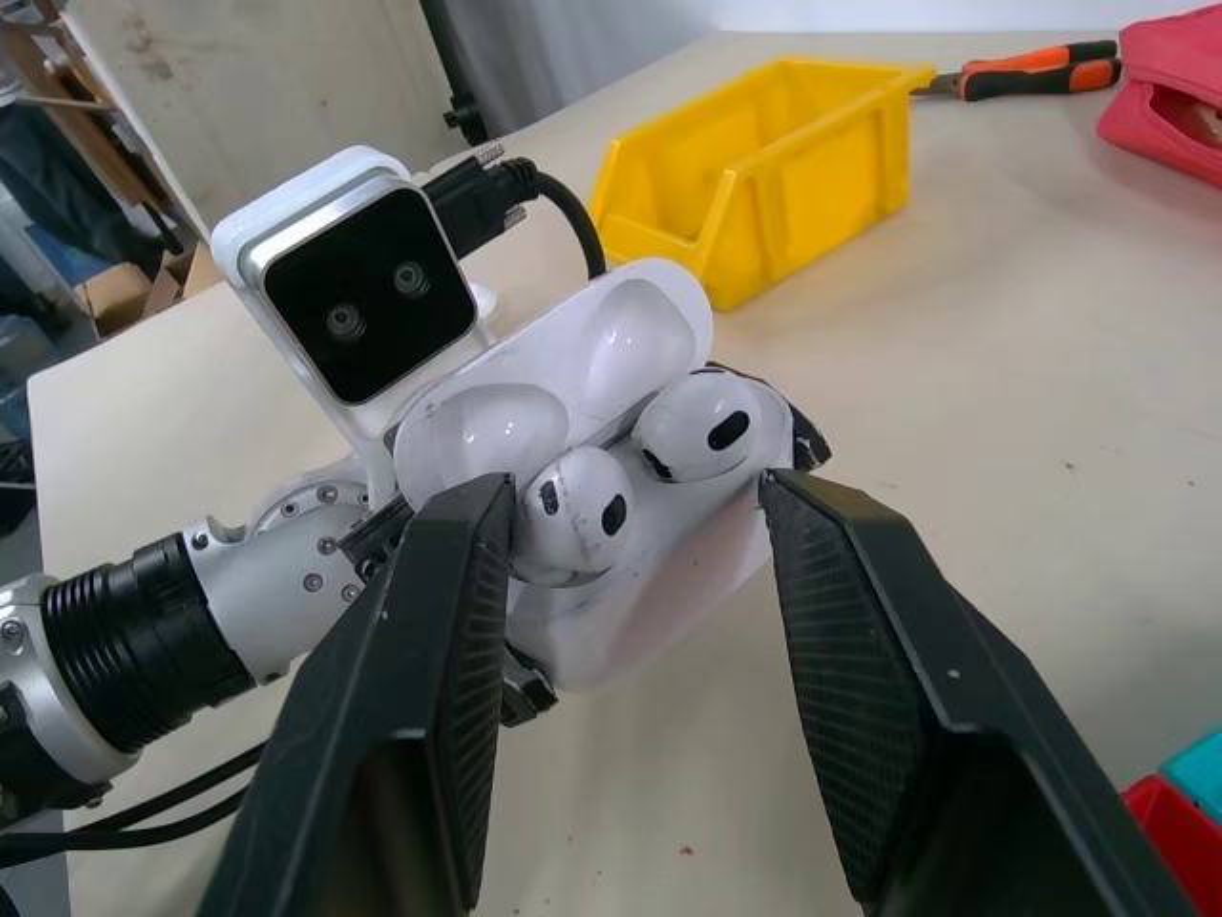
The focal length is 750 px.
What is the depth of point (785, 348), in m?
0.37
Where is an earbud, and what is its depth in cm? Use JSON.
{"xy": [694, 434], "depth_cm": 10.8}
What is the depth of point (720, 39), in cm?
84.5
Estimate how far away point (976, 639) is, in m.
0.06
